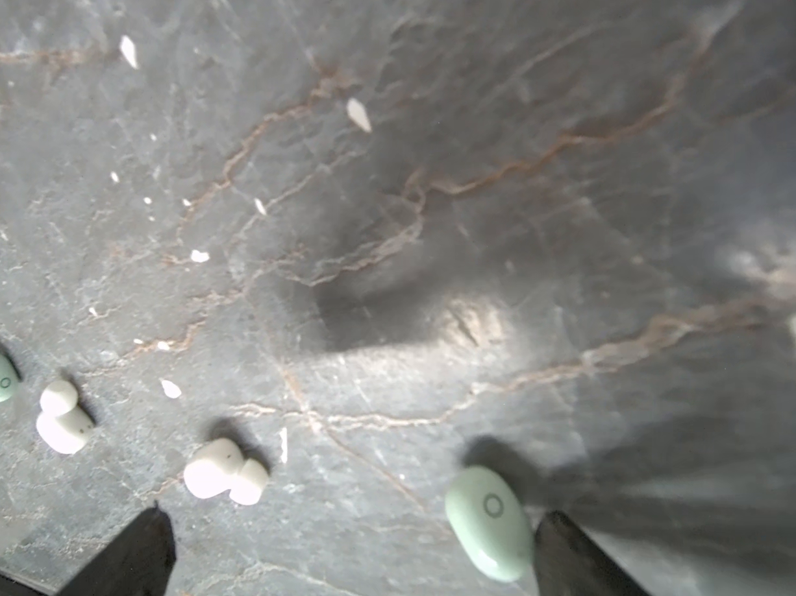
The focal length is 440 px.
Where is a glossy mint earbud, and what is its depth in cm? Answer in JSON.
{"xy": [487, 517], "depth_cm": 9.6}
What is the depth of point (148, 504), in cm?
19.4
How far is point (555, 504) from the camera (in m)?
0.099
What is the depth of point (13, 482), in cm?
26.8
